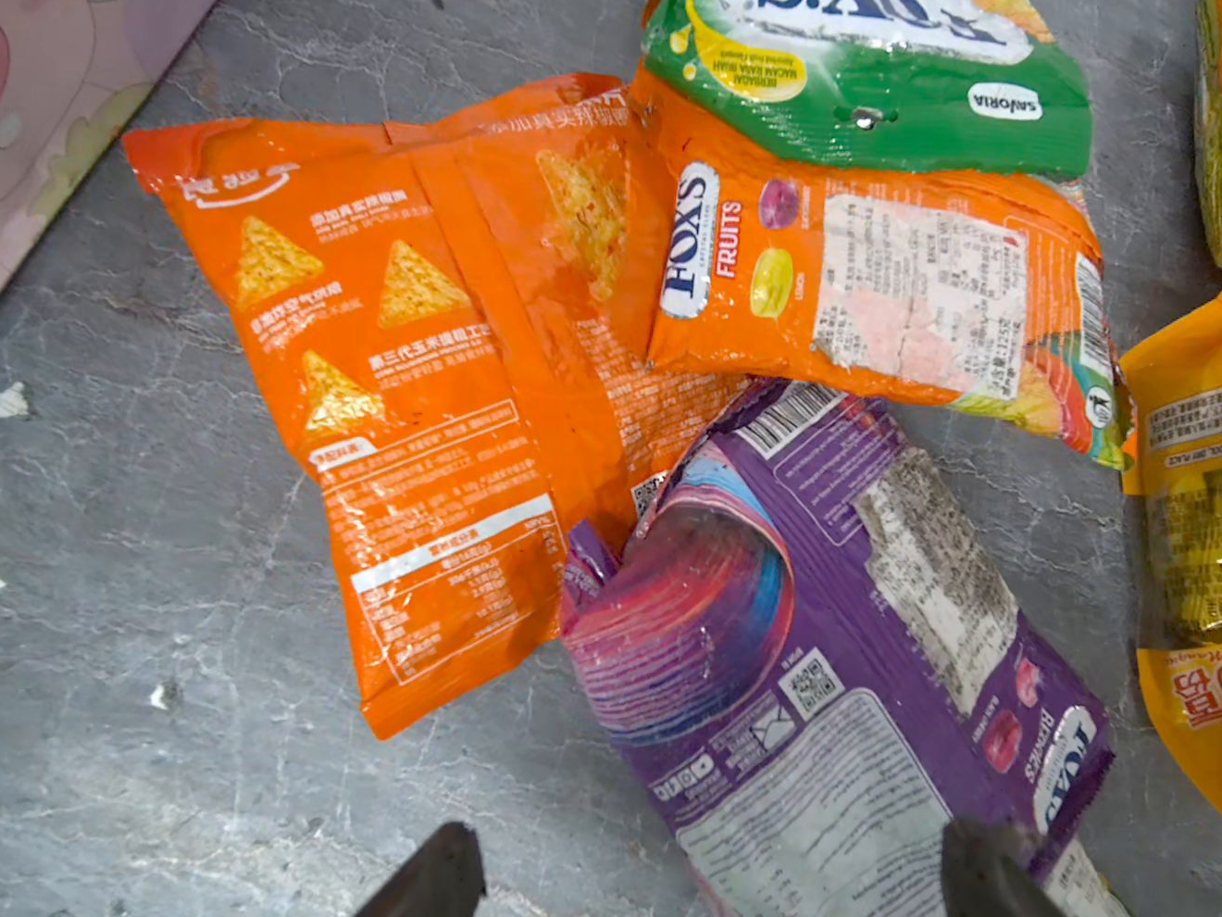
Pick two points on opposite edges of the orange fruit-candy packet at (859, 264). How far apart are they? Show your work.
Real span ~ 14.3 cm
Edge pixels: (629, 213), (1104, 319)
Apparent span = sqrt((1104 - 629)**2 + (319 - 213)**2) = 487 px
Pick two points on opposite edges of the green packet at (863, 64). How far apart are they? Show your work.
Real span ~ 13.0 cm
Edge pixels: (645, 54), (1081, 74)
Apparent span = sqrt((1081 - 645)**2 + (74 - 54)**2) = 436 px
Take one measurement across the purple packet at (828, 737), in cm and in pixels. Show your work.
Real span ~ 11.1 cm
Edge pixels: (679, 841), (1016, 606)
Apparent span = sqrt((1016 - 679)**2 + (841 - 606)**2) = 411 px
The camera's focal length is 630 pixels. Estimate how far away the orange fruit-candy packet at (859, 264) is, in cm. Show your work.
Distance = focal length * real span / apparent span = 630 * 14.3 / 487 = 18.5 cm
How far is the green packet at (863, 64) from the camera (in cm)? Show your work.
Distance = focal length * real span / apparent span = 630 * 13.0 / 436 = 18.8 cm
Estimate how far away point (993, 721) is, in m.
0.167
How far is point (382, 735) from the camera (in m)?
0.152
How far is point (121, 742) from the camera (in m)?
0.153
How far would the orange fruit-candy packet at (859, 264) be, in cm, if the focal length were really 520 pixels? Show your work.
Distance = focal length * real span / apparent span = 520 * 14.3 / 487 = 15.3 cm
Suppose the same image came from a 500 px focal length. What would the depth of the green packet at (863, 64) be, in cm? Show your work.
Distance = focal length * real span / apparent span = 500 * 13.0 / 436 = 14.9 cm
